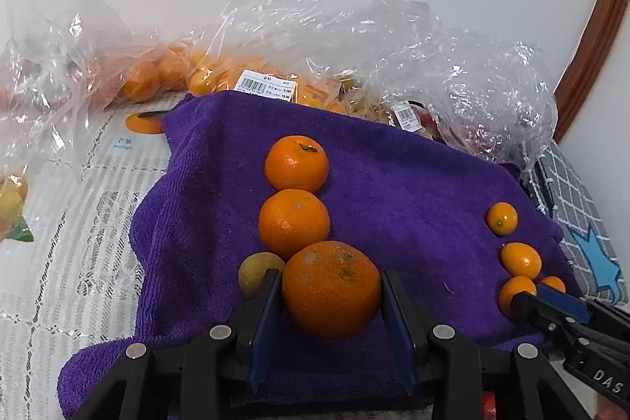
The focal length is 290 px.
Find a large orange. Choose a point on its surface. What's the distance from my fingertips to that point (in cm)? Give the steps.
Where the fingertips would meet: pixel (330, 278), depth ≈ 13.1 cm
Large orange: pixel (331, 285), depth ≈ 10.1 cm
Forward = object depth - fingertip depth = 10.1 - 13.1 = -3.0 cm
Right of the fingertips ≈ 0.1 cm
Down from the fingertips ≈ -0.5 cm
Total distance = √(forward² + right² + down²) = √((-3.0)² + 0.1² + (-0.5)²) = 3.0 cm
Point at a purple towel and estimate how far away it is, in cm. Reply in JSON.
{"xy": [405, 198], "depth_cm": 24.5}
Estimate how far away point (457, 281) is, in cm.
19.4
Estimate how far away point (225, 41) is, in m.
0.249
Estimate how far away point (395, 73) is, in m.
0.314
